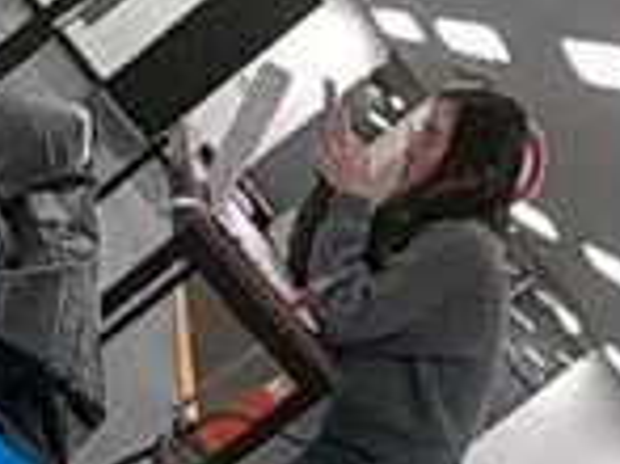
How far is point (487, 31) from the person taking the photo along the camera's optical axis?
560.5 centimetres

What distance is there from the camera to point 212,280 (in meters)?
1.35

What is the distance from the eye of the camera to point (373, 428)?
4.948 ft

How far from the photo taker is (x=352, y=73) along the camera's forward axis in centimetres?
726.3

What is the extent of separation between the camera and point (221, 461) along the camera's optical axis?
1.44 meters

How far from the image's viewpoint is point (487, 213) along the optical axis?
5.052ft

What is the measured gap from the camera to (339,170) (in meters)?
1.55

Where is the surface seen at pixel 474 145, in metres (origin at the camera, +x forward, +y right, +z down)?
(1.537, 0.272, -0.141)

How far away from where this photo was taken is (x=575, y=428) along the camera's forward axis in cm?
738.3

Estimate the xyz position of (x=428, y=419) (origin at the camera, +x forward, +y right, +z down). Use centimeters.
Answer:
(148.5, 19.3, 30.9)

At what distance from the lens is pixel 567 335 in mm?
7555

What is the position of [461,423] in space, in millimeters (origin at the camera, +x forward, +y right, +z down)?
(1510, 252, 322)
